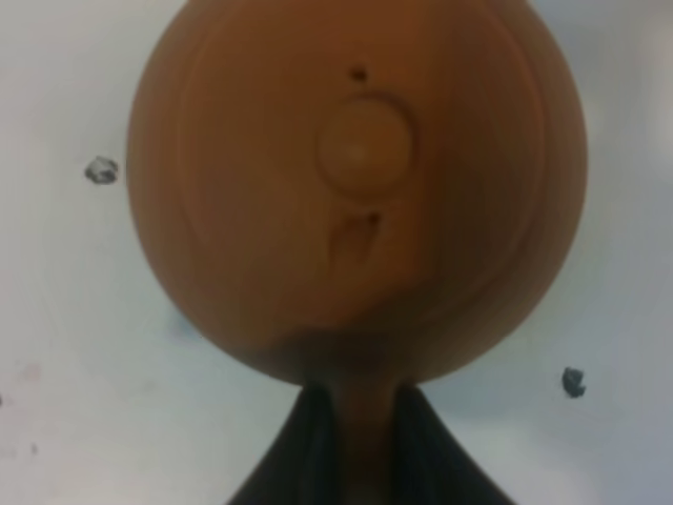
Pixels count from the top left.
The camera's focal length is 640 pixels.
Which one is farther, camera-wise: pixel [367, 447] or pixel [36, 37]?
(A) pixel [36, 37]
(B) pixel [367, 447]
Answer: A
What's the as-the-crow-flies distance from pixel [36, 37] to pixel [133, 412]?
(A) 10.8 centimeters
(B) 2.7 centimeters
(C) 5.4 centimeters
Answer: A
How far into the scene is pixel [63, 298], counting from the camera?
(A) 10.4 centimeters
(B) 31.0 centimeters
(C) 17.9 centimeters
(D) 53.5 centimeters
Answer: C
